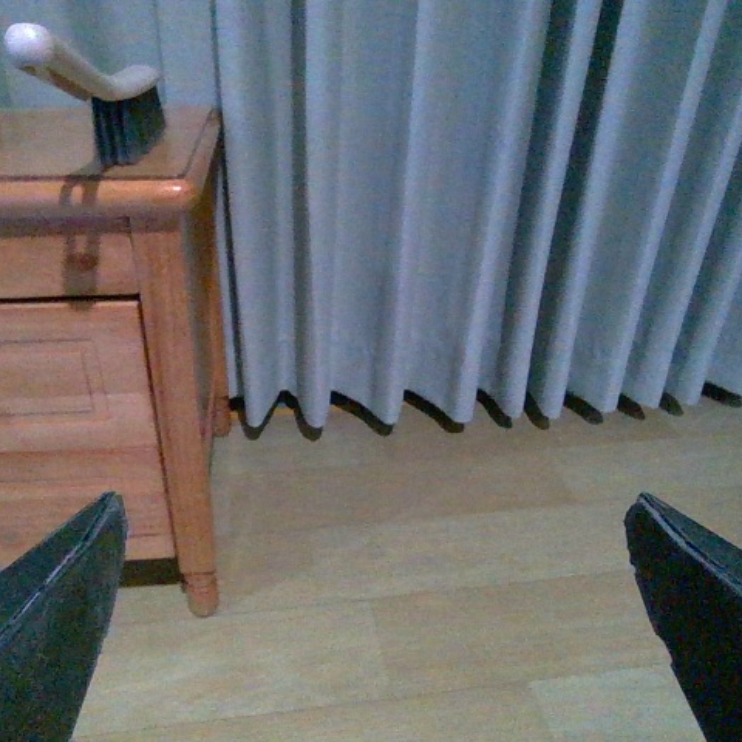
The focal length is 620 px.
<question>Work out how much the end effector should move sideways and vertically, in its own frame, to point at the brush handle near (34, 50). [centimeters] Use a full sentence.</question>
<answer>The gripper should go 18.4 cm to the left and 5.7 cm up.</answer>
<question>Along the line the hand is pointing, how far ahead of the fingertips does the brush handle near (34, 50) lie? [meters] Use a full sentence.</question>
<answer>To be level with the brush handle near (34, 50), the gripper must still advance 0.346 m.</answer>
